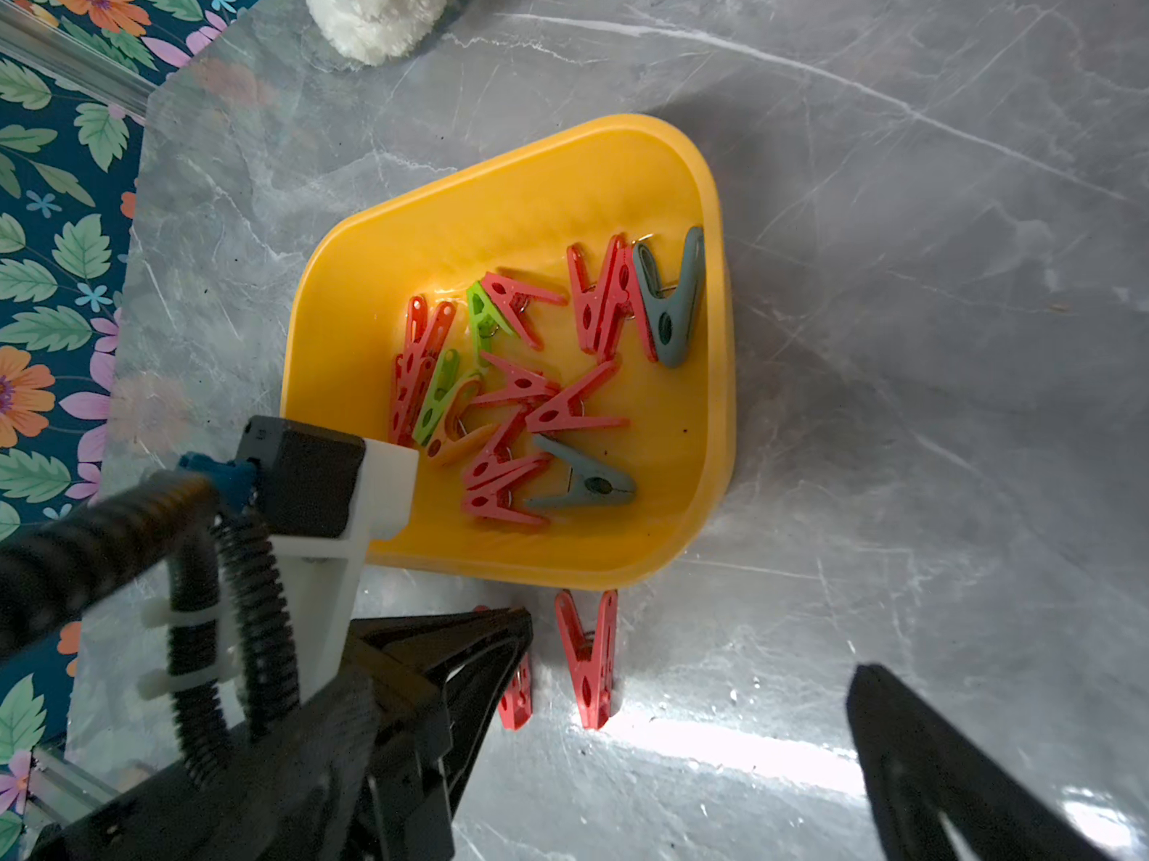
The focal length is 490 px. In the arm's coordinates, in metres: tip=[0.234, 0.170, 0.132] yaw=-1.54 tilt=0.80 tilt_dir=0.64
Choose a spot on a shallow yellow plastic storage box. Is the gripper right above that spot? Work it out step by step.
Shallow yellow plastic storage box: at (521, 202)
Where the gripper would land: (749, 595)
Offset right in the picture ~ -0.087 m
Offset up in the picture ~ 0.166 m
Picture right, in the arm's axes = (cos(yaw), sin(yaw)) = (cos(-1.54), sin(-1.54)) = (0.031, -1.000)
Picture up, in the arm's axes = (-sin(yaw), cos(yaw)) = (1.000, 0.031)
Move = offset right * picture right + offset up * picture up = -0.087 * (0.031, -1.000) + 0.166 * (1.000, 0.031) = (0.163, 0.092) m
Goal = tip + move = (0.234, 0.170) + (0.163, 0.092) = (0.397, 0.262) m
Distance to move = sqrt(0.163**2 + 0.092**2) = 0.187 m
Lined up (within 0.02 m)? 0.187 >= 0.02, so no
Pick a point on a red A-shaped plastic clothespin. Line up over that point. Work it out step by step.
Red A-shaped plastic clothespin: at (586, 656)
Where the gripper would land: (749, 595)
Offset right in the picture ~ -0.071 m
Offset up in the picture ~ -0.029 m
Picture right, in the arm's axes = (cos(yaw), sin(yaw)) = (cos(-1.54), sin(-1.54)) = (0.031, -1.000)
Picture up, in the arm's axes = (-sin(yaw), cos(yaw)) = (1.000, 0.031)
Move = offset right * picture right + offset up * picture up = -0.071 * (0.031, -1.000) + (-0.029) * (1.000, 0.031) = (-0.031, 0.070) m
Goal = tip + move = (0.234, 0.170) + (-0.031, 0.070) = (0.203, 0.240) m
Distance to move = sqrt((-0.031)**2 + 0.070**2) = 0.077 m
Lined up before moving (within 0.02 m)? 0.077 >= 0.02, so no
